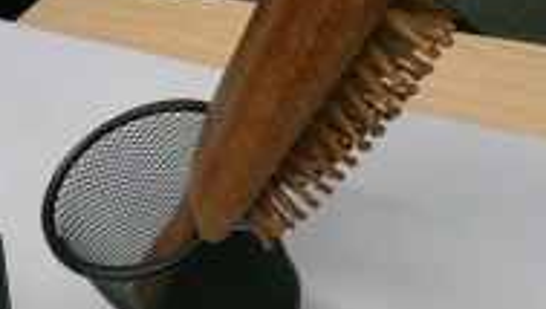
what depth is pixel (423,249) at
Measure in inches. 12.1 in
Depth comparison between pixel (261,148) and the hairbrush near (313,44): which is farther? pixel (261,148)
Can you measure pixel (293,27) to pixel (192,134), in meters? 0.137 m
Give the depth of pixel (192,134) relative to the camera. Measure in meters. 0.278 m
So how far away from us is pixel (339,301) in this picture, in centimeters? 29.8 cm
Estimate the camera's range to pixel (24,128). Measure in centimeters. 45.1 cm
